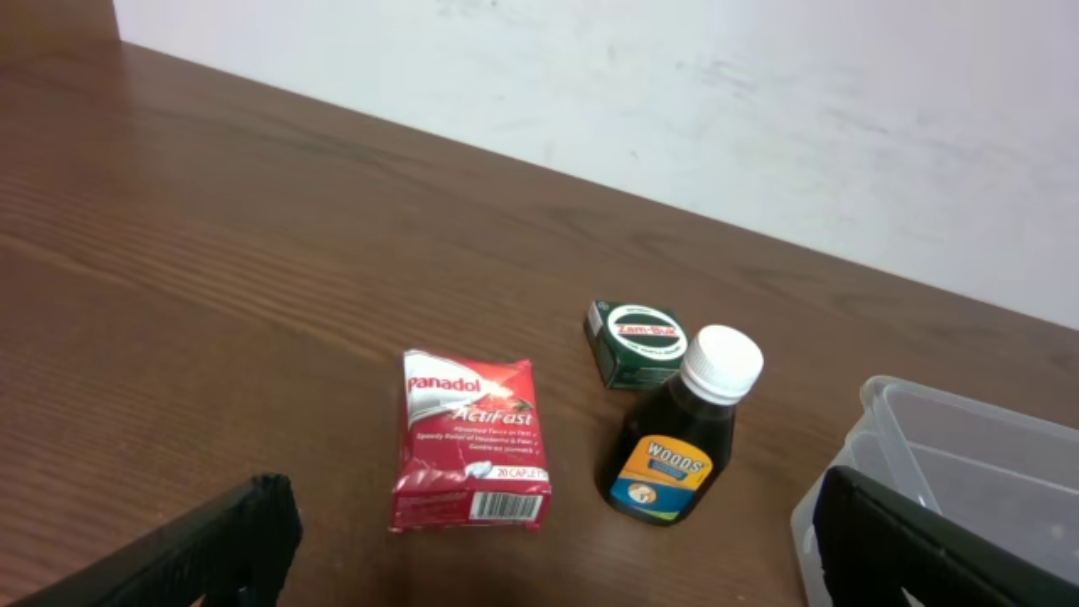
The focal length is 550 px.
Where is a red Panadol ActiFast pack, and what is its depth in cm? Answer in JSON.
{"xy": [469, 442], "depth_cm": 25.0}
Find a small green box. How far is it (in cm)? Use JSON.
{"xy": [638, 339], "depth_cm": 35.9}
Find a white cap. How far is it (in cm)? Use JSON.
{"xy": [724, 363], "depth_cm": 22.3}
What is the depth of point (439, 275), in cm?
40.9
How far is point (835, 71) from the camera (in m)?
0.519
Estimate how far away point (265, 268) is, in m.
0.368
